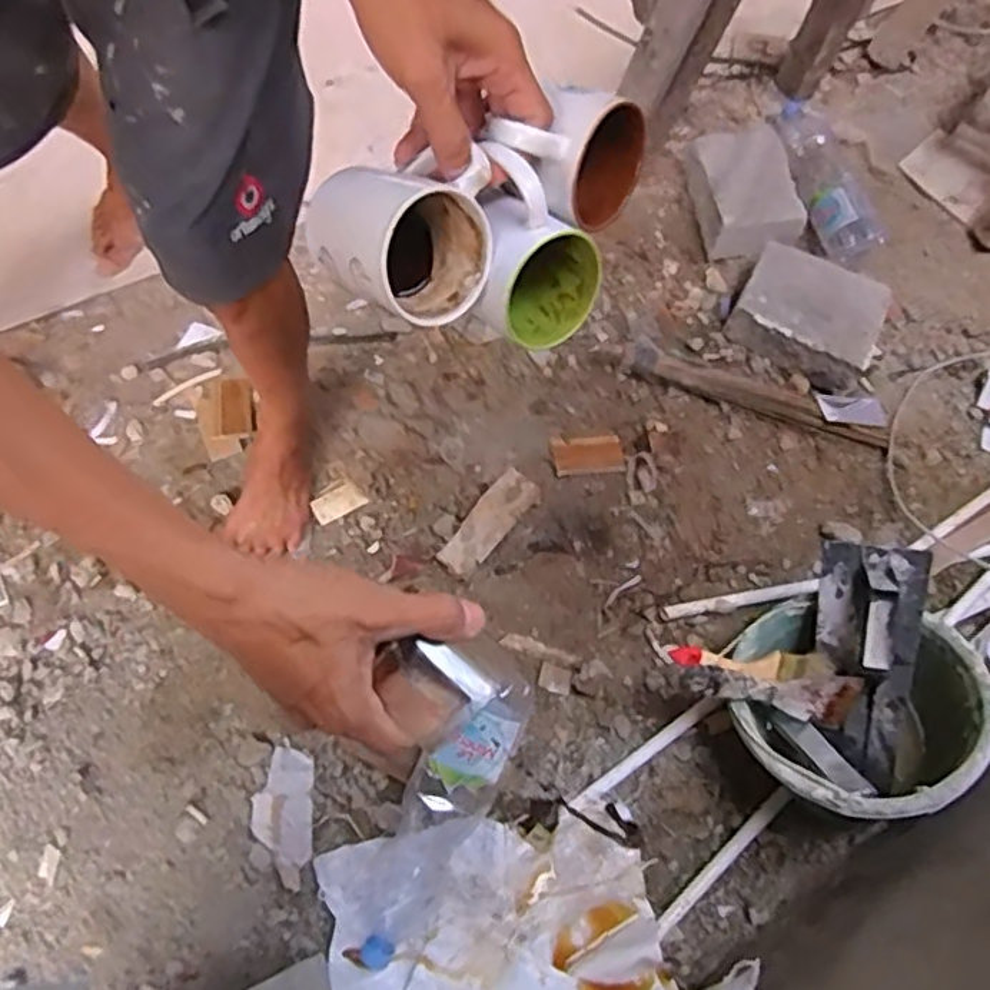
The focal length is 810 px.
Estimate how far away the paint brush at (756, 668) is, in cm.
87.8
